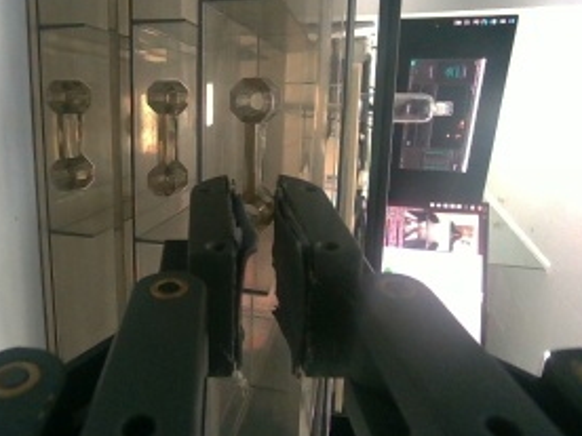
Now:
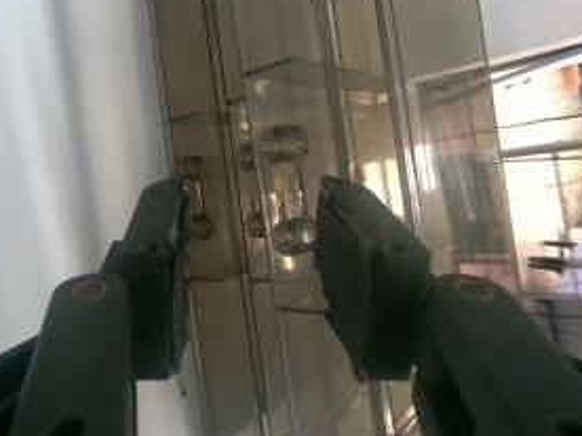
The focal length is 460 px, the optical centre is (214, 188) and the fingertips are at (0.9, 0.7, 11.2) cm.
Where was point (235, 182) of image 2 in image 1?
[128, 119]
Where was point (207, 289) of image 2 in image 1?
[74, 244]
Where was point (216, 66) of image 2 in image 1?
out of view
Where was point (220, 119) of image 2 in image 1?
[119, 40]
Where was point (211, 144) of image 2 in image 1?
[103, 69]
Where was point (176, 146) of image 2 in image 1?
[44, 62]
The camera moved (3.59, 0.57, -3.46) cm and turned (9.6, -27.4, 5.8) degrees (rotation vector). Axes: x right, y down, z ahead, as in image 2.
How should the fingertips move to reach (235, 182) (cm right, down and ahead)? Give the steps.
Same point in image 1: (128, 119)
Lens distortion: small
Without the rotation = (128, 119) rotated by (-9.6, 27.4, -5.8) degrees = (350, 195)
Parallax in x = 350 − 235 = 115 px
Pixels from centre = 350 − 214 = 136 px
Depth = (focal length × move right − pixels from centre × move ahead) / parallax = (460 × 3.59 − 136 × (-3.46)) / 115 = (1651.4 − (-470.56)) / 115 = 2121.96 / 115 = 18.5 cm
Right of the camera = (x − centre x) × depth / focal length = (235 − 214) × 18.5 / 460 = 0.8 cm
Down from the camera = (y − centre y) × depth / focal length = (182 − 188) × 18.5 / 460 = -0.2 cm
Offset = (right, down, depth) − fingertips = (0.8, -0.2, 18.5) − (0.9, 0.7, 11.2) = (-0.1, -0.9, 7.3) cm
Is that point where the fingertips would close? no
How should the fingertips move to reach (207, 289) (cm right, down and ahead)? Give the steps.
Same point in image 1: (74, 244)
Lens distortion: small
Without the rotation = (74, 244) rotated by (-9.6, 27.4, -5.8) degrees = (309, 326)
Parallax in x = 309 − 207 = 102 px
Pixels from centre = 309 − 214 = 95 px
Depth = (focal length × move right − pixels from centre × move ahead) / parallax = (460 × 3.59 − 95 × (-3.46)) / 102 = (1651.4 − (-328.7)) / 102 = 1980.1 / 102 = 19.4 cm
Right of the camera = (x − centre x) × depth / focal length = (207 − 214) × 19.4 / 460 = -0.3 cm
Down from the camera = (y − centre y) × depth / focal length = (289 − 188) × 19.4 / 460 = 4.3 cm
Offset = (right, down, depth) − fingertips = (-0.3, 4.3, 19.4) − (0.9, 0.7, 11.2) = (-1.2, 3.6, 8.2) cm
Is that point where the fingertips would close? no
